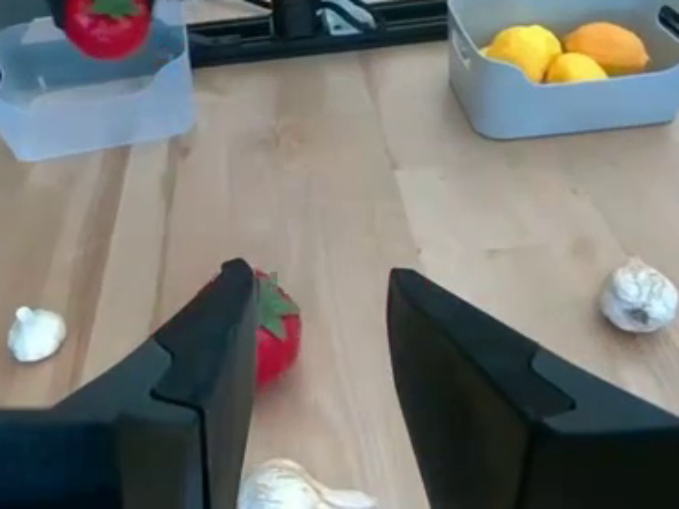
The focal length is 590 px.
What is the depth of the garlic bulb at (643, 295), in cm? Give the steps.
Actual size ≈ 4.1 cm
Endpoints: (623, 329), (658, 270)
Apparent size = √((658 - 623)² + (329 - 270)²) = 69 px
Distance from the camera = focal length × actual size / apparent size = 590 × 4.1 / 69 = 35.1 cm
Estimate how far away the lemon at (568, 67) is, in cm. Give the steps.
Actual size ≈ 4.4 cm
Endpoints: (547, 69), (600, 65)
Apparent size = √((600 - 547)² + (69 - 65)²) = 53 px
Distance from the camera = focal length × actual size / apparent size = 590 × 4.4 / 53 = 49.0 cm
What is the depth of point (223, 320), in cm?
8.0
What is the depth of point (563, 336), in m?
0.368
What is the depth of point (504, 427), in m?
0.065
